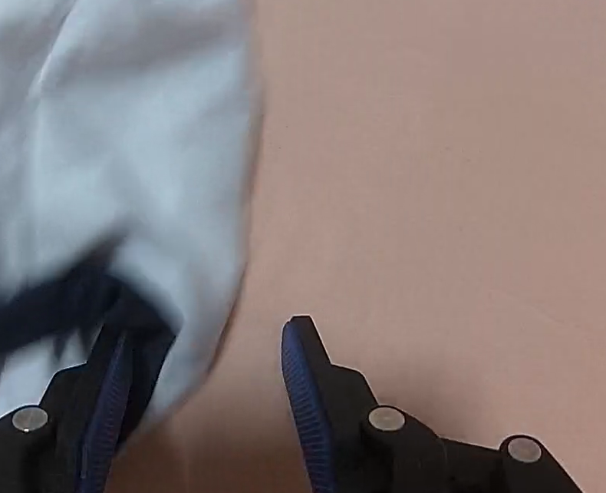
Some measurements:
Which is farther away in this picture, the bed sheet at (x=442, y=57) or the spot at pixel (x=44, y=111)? bed sheet at (x=442, y=57)
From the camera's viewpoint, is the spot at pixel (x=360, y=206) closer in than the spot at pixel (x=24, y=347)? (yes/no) no
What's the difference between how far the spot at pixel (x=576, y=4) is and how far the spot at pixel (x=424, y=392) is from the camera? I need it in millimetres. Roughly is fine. 45
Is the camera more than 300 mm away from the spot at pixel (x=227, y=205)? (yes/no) no
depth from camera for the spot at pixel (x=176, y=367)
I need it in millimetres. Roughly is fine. 125
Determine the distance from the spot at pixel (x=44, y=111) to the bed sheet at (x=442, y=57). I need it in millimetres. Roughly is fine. 141
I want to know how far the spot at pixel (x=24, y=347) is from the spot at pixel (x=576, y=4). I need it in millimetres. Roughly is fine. 267
